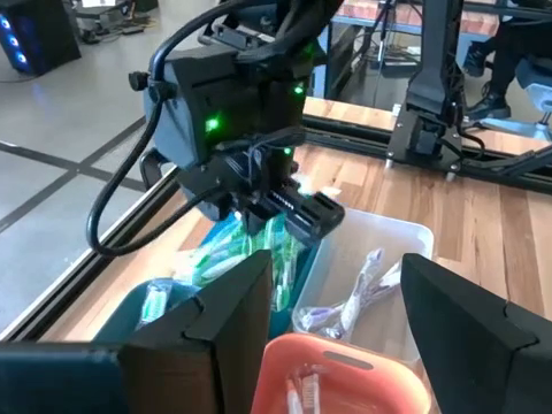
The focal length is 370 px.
- the point at [100, 285] depth value: 18.9 inches
- depth of the point at [20, 168]: 86.3 inches
- front-most of the point at [64, 132], the point at [182, 386]: the point at [182, 386]
- camera-to-point at [397, 213] distance: 22.3 inches
- camera-to-point at [400, 209] distance: 22.6 inches
